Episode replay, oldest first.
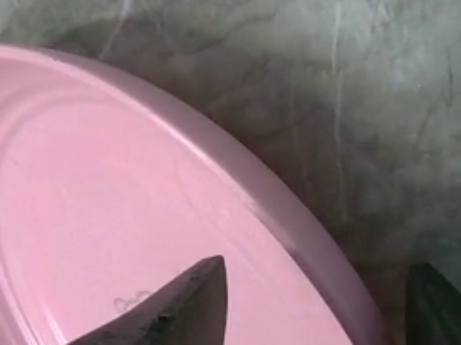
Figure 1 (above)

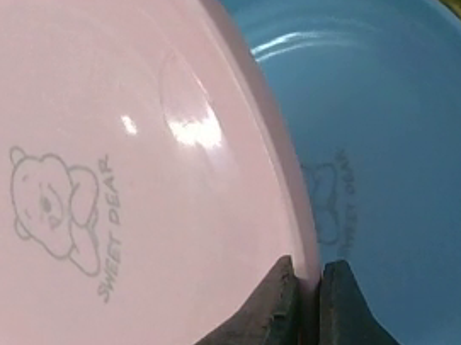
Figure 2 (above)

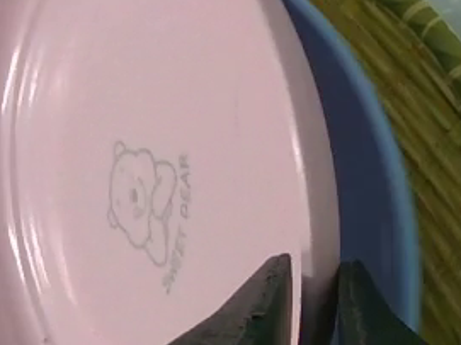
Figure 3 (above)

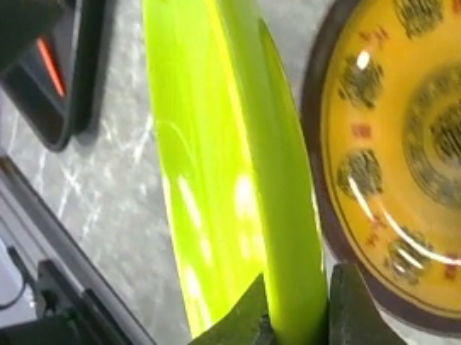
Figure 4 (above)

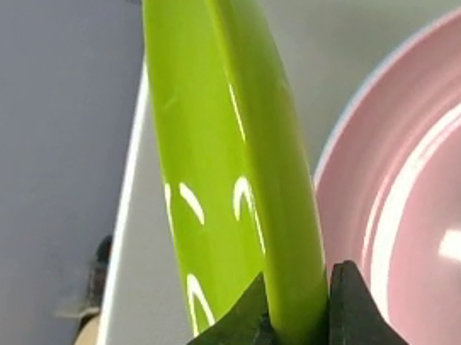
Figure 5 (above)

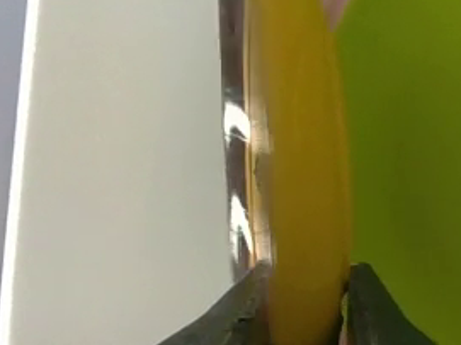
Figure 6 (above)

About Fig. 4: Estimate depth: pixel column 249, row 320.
About 10.5 cm.
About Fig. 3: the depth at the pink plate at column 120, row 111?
About 20.7 cm.
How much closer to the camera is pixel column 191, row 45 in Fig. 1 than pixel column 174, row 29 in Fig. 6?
12.6 cm.
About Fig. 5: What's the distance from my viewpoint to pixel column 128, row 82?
About 79.8 cm.
